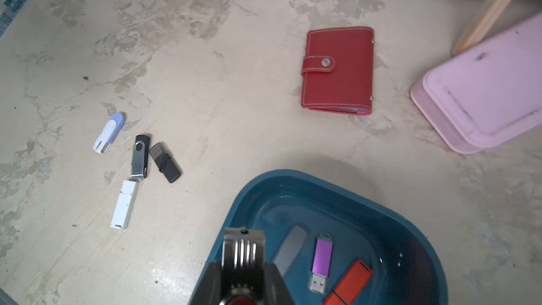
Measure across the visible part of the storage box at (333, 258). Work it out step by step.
True size: about 17.4 cm
Edges: (207, 258), (438, 258)
Size in the image = 438 - 207 = 231 px
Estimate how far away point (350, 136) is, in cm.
25.8
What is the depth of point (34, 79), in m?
0.377
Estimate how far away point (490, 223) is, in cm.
21.1
